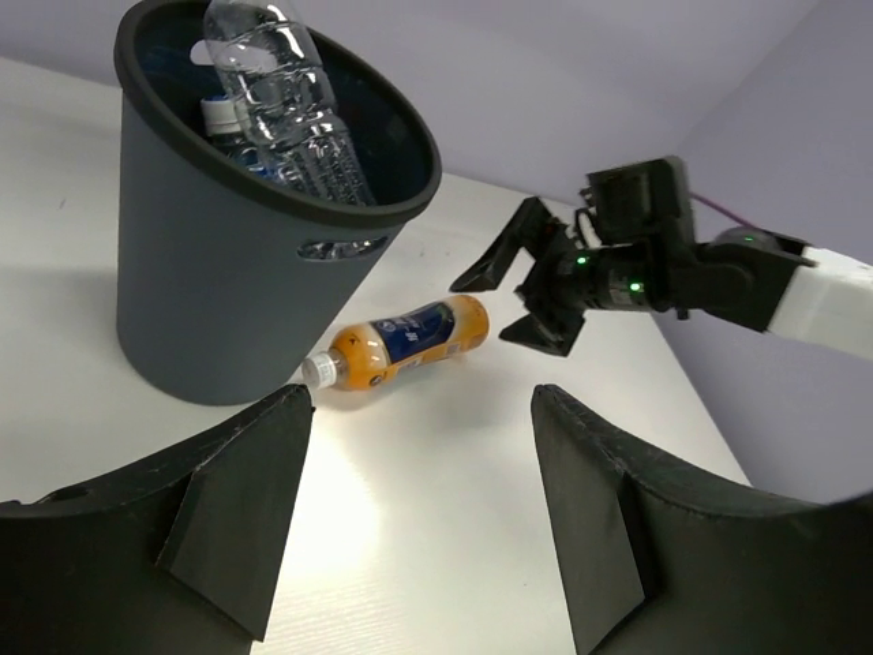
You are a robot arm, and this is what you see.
Question: Report the distance the bin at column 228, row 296 lies ahead of the fingertips along the gripper's heading.
(a) 0.13 m
(b) 0.09 m
Answer: a

Question: The bottle at column 368, row 354: nearer than 0.2 m to the end effector's fingertips?
(a) No
(b) Yes
Answer: a

Question: What is the lateral distance, with direction, from the gripper tips to the bin?
(a) right: 0.11 m
(b) left: 0.11 m
Answer: b

